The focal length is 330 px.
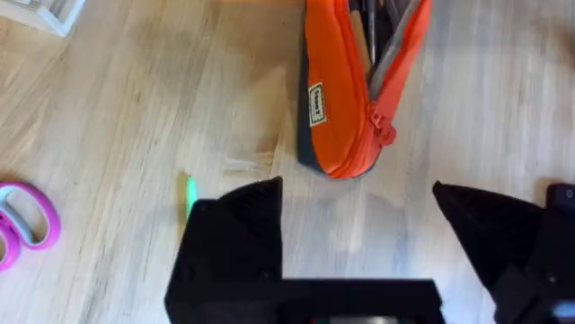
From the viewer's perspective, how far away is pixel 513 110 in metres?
0.363

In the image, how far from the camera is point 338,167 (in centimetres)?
29.4

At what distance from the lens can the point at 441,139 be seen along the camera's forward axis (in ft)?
1.152

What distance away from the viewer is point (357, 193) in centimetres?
33.4

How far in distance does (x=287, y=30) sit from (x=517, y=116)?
0.272m

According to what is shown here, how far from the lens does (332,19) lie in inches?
10.64

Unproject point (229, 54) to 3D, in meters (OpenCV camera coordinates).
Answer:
(-0.059, -0.119, 0.351)

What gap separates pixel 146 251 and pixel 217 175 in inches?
3.85

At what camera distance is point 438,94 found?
360mm

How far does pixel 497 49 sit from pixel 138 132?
0.406 m

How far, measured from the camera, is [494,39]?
0.377 meters

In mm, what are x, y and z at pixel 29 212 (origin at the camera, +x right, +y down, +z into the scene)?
(-244, 45, 312)

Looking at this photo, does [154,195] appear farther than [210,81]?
No

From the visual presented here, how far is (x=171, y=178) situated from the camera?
324mm

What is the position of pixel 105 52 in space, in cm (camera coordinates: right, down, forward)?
(-18.8, -11.8, 34.3)

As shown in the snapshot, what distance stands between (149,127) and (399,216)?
269 millimetres

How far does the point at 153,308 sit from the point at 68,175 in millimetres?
152

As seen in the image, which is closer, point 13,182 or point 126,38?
point 13,182

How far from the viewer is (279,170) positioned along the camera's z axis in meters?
0.333

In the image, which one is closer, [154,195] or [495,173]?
[154,195]

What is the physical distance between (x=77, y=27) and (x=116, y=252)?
9.39 inches
